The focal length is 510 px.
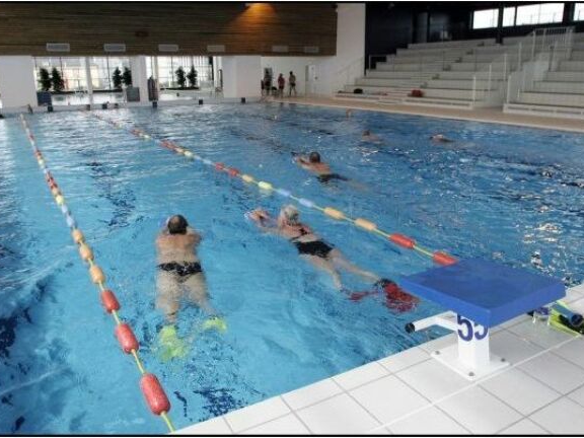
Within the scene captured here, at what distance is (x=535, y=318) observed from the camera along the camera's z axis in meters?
3.13

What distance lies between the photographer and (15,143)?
11942mm

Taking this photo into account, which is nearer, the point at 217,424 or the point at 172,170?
the point at 217,424

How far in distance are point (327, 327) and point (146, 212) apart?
12.3 ft

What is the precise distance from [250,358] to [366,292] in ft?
3.91

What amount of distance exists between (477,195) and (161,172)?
519cm

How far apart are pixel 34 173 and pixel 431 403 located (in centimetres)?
843

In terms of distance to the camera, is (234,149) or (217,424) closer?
(217,424)

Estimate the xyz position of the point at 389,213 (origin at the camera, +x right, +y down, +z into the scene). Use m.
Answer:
(1.23, -0.07, 6.45)

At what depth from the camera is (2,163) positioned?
980 centimetres

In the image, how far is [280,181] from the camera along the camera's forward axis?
8167 millimetres

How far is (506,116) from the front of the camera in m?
13.9

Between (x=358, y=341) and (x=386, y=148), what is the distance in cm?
781

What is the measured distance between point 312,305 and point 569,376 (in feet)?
6.40

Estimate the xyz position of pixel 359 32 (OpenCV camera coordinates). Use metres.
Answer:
(3.08, -8.49, 23.46)

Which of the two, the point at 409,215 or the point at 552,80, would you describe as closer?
the point at 409,215

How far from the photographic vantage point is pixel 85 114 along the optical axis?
60.3 ft

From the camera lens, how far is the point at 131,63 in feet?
71.1

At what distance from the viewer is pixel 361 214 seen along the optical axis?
6.40 meters

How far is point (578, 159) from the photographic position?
9084 millimetres

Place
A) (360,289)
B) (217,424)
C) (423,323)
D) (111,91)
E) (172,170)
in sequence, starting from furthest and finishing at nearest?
1. (111,91)
2. (172,170)
3. (360,289)
4. (423,323)
5. (217,424)

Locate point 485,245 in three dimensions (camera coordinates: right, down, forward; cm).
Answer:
(201, 28, 532)

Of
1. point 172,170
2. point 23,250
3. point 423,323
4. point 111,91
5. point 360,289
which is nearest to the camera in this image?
point 423,323
